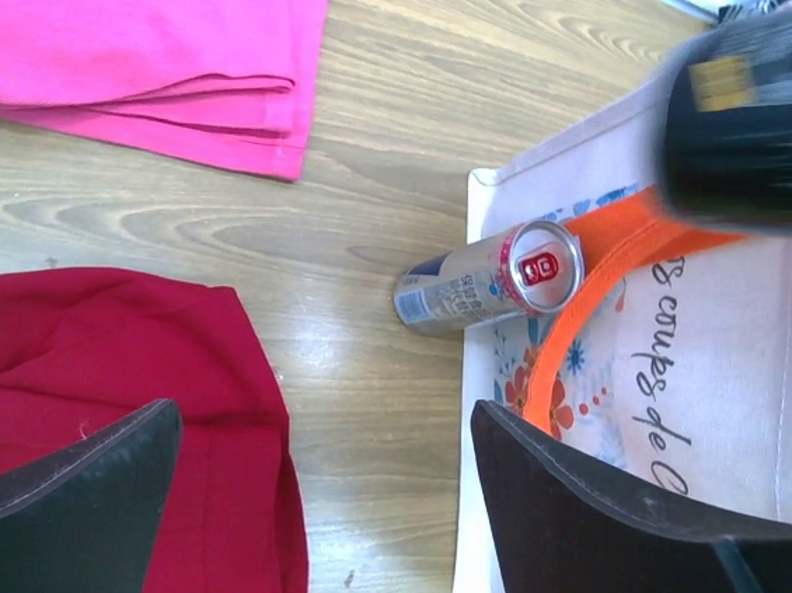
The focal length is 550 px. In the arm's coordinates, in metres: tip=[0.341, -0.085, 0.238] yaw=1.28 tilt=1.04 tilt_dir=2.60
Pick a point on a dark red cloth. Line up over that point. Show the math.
Dark red cloth: at (17, 363)
Going straight down, the gripper lands at: (207, 409)
Gap right in the image ≈ -0.103 m
Gap up in the image ≈ 0.024 m
Image right, in the arm's axes = (cos(yaw), sin(yaw)) = (cos(1.28), sin(1.28)) = (0.287, 0.958)
Image up, in the arm's axes = (-sin(yaw), cos(yaw)) = (-0.958, 0.287)
Move = gap right × image right + gap up × image up = -0.103 × (0.287, 0.958) + 0.024 × (-0.958, 0.287) = (-0.053, -0.092) m
Target = tip + move = (0.341, -0.085) + (-0.053, -0.092) = (0.288, -0.177) m
Distance to move = √((-0.053)² + (-0.092)²) = 0.106 m
Lined up before moving (within 0.02 m)? 0.106 ≥ 0.02, so no
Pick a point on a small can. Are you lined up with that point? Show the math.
Small can: at (519, 272)
Going straight down, the gripper lands at: (207, 409)
Gap right in the image ≈ 0.140 m
Gap up in the image ≈ 0.072 m
Image right, in the arm's axes = (cos(yaw), sin(yaw)) = (cos(1.28), sin(1.28)) = (0.287, 0.958)
Image up, in the arm's axes = (-sin(yaw), cos(yaw)) = (-0.958, 0.287)
Move = gap right × image right + gap up × image up = 0.140 × (0.287, 0.958) + 0.072 × (-0.958, 0.287) = (-0.029, 0.155) m
Target = tip + move = (0.341, -0.085) + (-0.029, 0.155) = (0.312, 0.070) m
Distance to move = √((-0.029)² + 0.155²) = 0.158 m
Lined up (within 0.02 m)? 0.158 ≥ 0.02, so no
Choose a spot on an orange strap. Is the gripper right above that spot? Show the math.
Orange strap: at (628, 234)
Going straight down, the gripper lands at: (207, 409)
Gap right in the image ≈ 0.183 m
Gap up in the image ≈ 0.088 m
Image right, in the arm's axes = (cos(yaw), sin(yaw)) = (cos(1.28), sin(1.28)) = (0.287, 0.958)
Image up, in the arm's axes = (-sin(yaw), cos(yaw)) = (-0.958, 0.287)
Move = gap right × image right + gap up × image up = 0.183 × (0.287, 0.958) + 0.088 × (-0.958, 0.287) = (-0.032, 0.201) m
Target = tip + move = (0.341, -0.085) + (-0.032, 0.201) = (0.309, 0.116) m
Distance to move = √((-0.032)² + 0.201²) = 0.204 m
Lined up (within 0.02 m)? 0.204 ≥ 0.02, so no
